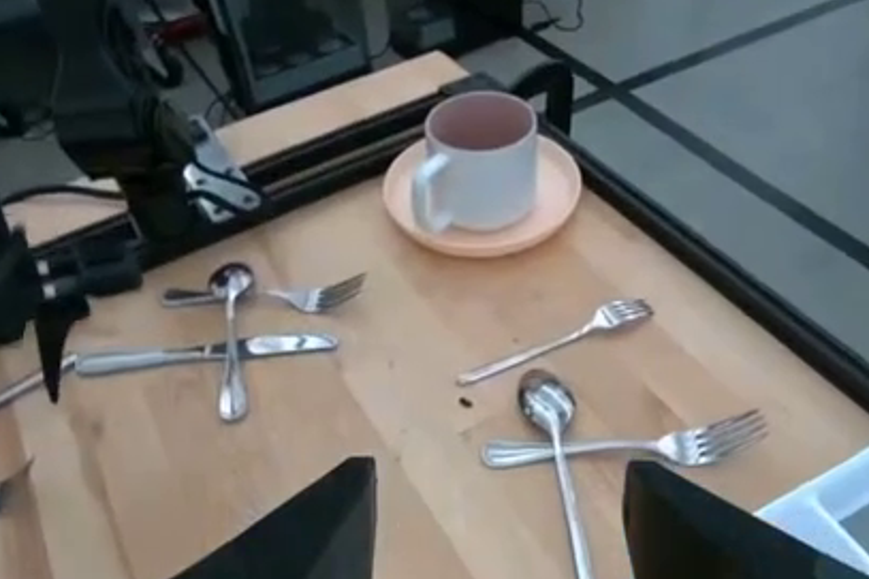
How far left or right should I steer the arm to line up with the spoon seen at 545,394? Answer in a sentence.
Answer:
The horizontal offset in the image from the tool tip to the spoon seen at 545,394 is 0.069 m to the right.
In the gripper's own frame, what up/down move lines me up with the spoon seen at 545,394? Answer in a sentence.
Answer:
The up/down offset of the spoon seen at 545,394 from the tool axis, in gripper coordinates, is 0.145 m down.
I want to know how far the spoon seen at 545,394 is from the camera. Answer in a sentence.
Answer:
The distance from the camera to the spoon seen at 545,394 is 0.509 m.
